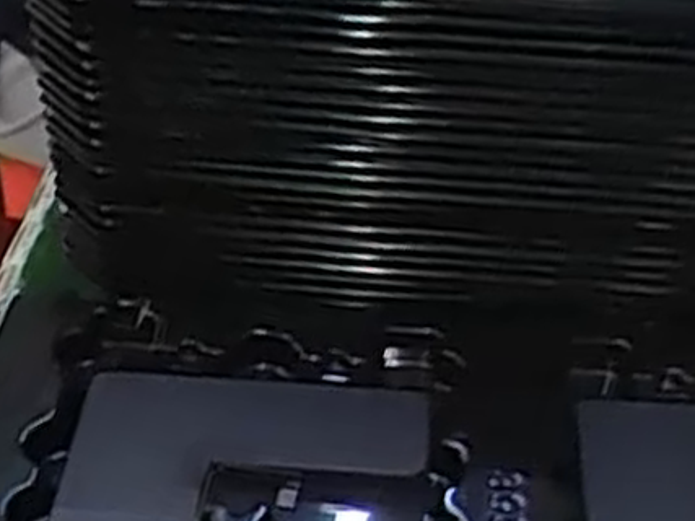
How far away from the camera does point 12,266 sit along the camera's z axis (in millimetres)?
424

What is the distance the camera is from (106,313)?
369mm

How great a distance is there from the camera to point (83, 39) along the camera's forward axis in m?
0.345

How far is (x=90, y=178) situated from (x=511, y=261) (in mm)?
131

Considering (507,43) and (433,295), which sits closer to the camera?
(507,43)

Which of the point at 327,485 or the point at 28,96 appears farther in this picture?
the point at 28,96

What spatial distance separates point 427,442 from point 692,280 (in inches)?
4.11

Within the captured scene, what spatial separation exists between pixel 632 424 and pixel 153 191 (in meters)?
0.159

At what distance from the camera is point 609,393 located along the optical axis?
362 mm

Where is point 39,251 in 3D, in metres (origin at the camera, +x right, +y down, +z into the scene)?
(-0.102, -0.003, 0.418)

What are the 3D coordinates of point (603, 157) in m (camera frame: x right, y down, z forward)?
(0.075, -0.031, 0.366)

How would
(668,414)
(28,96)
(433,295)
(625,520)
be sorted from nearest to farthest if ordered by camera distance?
(625,520)
(668,414)
(433,295)
(28,96)

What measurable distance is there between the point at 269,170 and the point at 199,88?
0.033m

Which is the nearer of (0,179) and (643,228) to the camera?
(643,228)

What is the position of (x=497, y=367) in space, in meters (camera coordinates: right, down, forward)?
(0.044, 0.031, 0.366)

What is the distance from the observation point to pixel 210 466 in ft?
1.088

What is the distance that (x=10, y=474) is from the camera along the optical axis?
32.0 centimetres

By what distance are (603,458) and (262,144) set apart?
0.438 feet

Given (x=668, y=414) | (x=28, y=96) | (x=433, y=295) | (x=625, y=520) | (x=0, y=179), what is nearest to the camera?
(x=625, y=520)

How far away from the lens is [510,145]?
14.47 inches

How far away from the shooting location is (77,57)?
1.149ft

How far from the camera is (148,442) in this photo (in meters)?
0.338

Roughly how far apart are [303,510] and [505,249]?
0.108 metres
